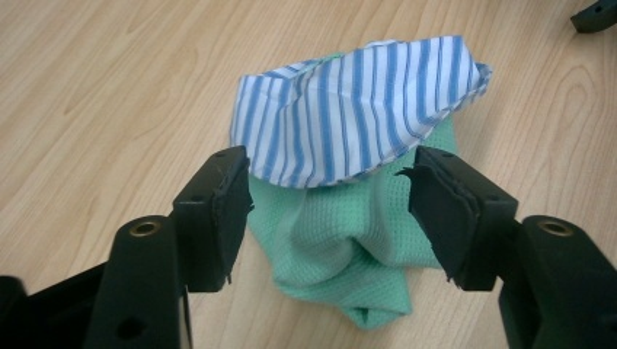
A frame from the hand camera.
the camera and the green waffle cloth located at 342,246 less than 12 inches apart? yes
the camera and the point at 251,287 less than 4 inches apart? no
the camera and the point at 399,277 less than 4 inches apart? no
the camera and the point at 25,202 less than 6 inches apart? no
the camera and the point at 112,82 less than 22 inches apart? yes
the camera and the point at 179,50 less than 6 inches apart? no
